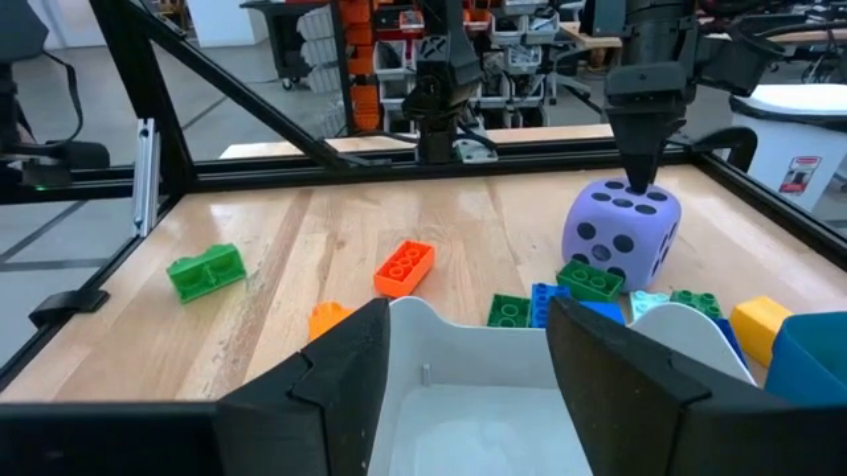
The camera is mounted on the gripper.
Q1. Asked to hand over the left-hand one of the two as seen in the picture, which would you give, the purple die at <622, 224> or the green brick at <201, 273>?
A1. The green brick

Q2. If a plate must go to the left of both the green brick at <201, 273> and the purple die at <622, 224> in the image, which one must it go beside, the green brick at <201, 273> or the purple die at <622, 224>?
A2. The green brick

